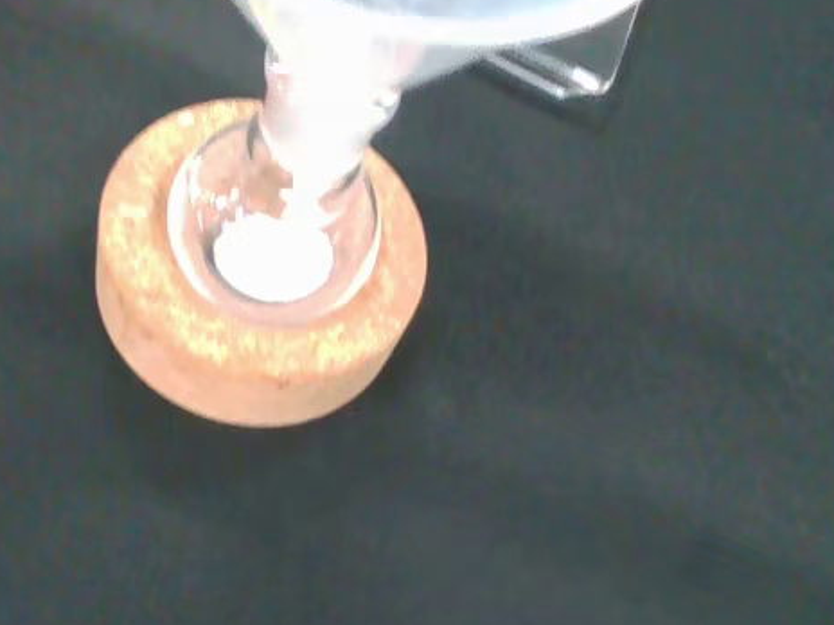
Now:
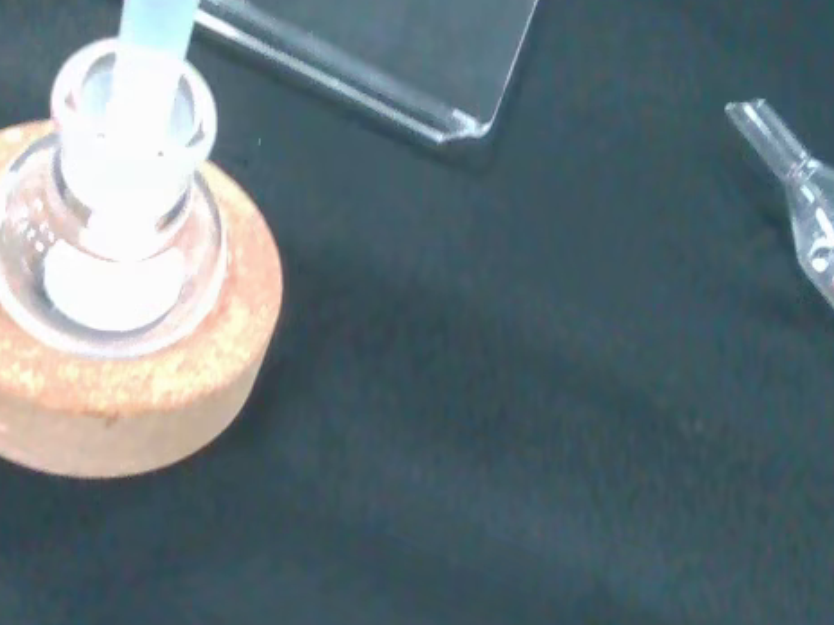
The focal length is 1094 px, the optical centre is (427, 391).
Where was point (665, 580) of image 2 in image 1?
[767, 524]
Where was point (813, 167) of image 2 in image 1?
out of view
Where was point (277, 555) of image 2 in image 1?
[419, 498]
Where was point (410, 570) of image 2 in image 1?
[535, 512]
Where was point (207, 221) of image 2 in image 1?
[365, 200]
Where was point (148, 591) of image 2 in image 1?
[310, 529]
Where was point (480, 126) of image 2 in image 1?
[601, 83]
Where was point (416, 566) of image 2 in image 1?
[540, 509]
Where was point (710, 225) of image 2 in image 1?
[820, 176]
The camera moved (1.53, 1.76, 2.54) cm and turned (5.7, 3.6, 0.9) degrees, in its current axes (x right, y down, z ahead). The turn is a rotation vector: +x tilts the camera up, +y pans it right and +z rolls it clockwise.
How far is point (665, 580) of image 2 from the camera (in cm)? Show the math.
In image 1: (767, 524)
Lens distortion: small
With the camera's turn undone = (767, 524) rotated by (-5.7, -3.6, -0.9) degrees = (701, 628)
Shift in y = 628 − 580 = 48 px
Pixels from centre = 628 − 391 = 237 px
Depth = (focal length × move down − pixels from centre × move ahead) / shift = (1094 × 1.76 − 237 × 2.54) / 48 = (1925.44 − 601.98) / 48 = 1323.46 / 48 = 27.6 cm
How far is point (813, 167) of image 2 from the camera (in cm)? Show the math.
In image 1: out of view, so can't triangulate
Depth ≈ 37.1 cm
